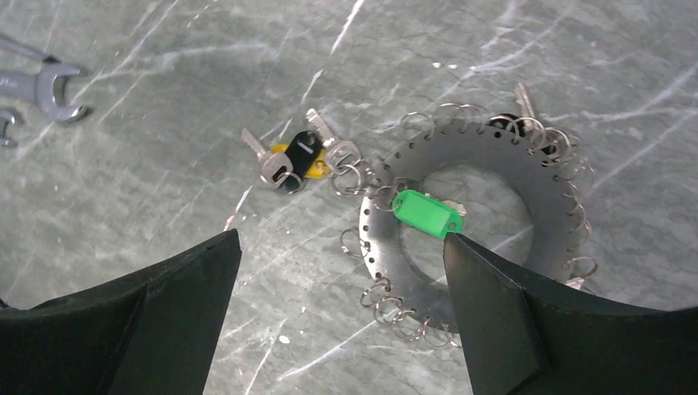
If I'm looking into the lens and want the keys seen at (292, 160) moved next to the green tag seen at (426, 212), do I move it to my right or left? left
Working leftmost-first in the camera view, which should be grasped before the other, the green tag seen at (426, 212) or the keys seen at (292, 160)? the keys
